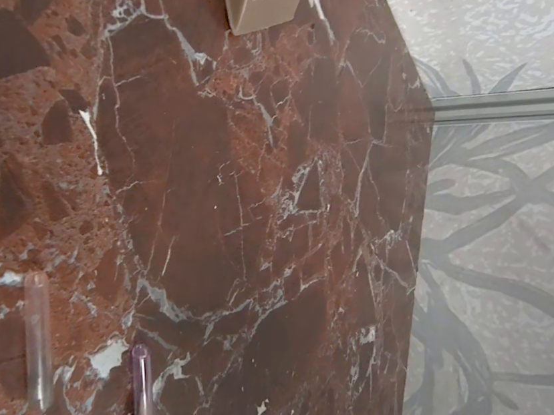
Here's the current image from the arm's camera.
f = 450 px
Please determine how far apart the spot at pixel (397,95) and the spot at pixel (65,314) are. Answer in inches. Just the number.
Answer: 19.5
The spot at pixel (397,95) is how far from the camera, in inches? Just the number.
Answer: 22.8
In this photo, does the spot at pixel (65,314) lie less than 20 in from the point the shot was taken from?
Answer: yes
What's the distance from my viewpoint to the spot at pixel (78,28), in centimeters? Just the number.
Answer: 16.9
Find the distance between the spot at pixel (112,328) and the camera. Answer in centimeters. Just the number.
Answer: 19.3
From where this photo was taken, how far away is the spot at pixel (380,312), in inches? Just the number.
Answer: 22.1
